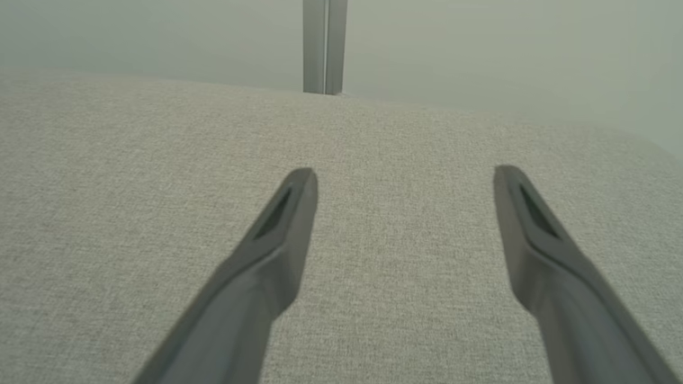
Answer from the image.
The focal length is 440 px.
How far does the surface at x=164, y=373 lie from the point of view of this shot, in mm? About 66 millimeters.
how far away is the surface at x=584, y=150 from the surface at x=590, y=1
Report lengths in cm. About 32.7 centimeters.
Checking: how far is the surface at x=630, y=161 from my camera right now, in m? About 0.400 meters.
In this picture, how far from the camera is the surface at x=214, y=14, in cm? About 66.5 centimeters.
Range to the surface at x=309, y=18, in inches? About 25.6 inches.
